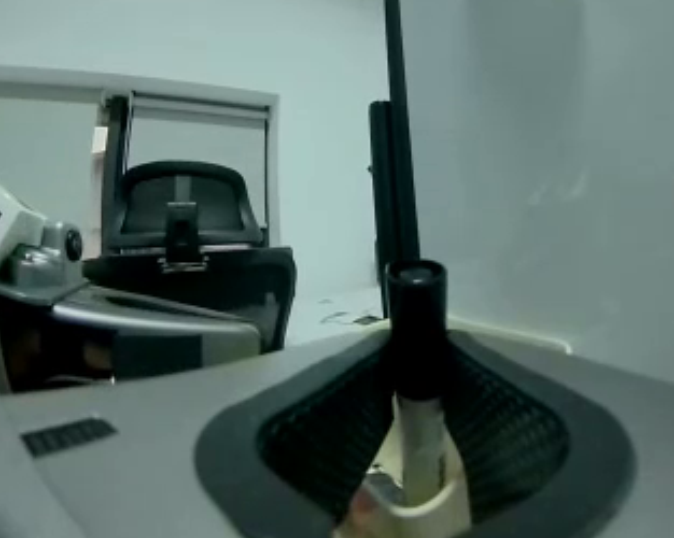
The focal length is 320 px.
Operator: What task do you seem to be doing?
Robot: Handling a pen or marker, perhaps picking it up or putting it away
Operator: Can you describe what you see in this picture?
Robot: A gripper with dark, ribbed fingers has a black-capped, pale-bodied pen or marker between them, with a black mesh office chair, a window and pale walls in the background.
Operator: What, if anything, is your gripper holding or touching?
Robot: A black-capped pen or marker
Operator: How far is the surface at <149, 136> from me, looking through this camera? Report lengths in inches. No need to be exact. Don't use digits.
Robot: Sixty inches.
